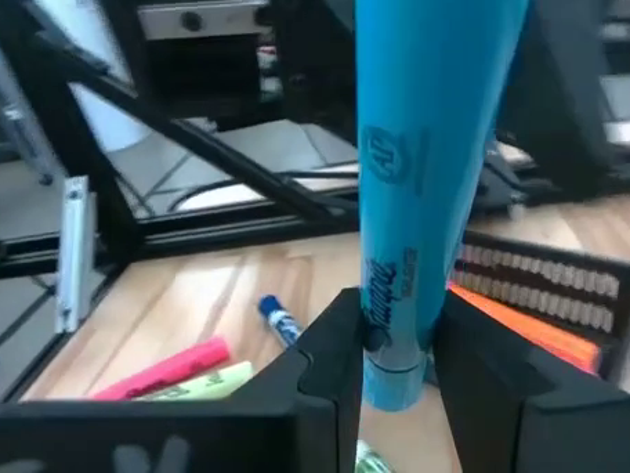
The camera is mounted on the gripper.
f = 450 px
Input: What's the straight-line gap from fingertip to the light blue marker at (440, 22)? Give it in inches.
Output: 2.9 in
